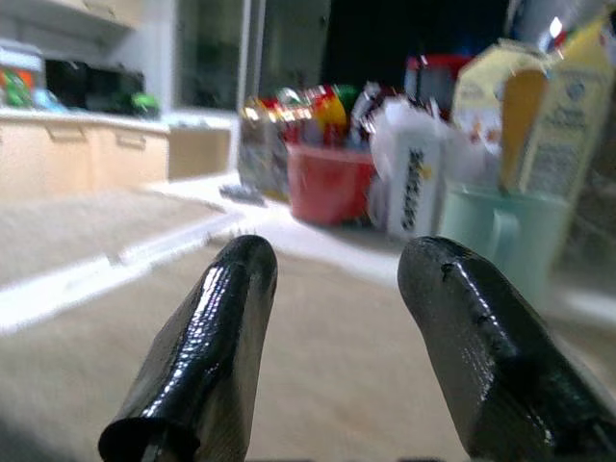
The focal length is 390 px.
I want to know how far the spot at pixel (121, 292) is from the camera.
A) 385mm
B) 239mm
B) 239mm
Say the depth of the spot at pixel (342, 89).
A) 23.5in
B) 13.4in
A) 23.5in
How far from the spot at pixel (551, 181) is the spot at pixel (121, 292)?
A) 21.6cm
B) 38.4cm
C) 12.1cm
B) 38.4cm
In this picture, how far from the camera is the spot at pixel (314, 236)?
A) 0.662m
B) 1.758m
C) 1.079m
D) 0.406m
D) 0.406m
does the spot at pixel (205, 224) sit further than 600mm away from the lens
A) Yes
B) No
B) No
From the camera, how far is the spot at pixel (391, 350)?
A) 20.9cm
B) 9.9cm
A) 20.9cm
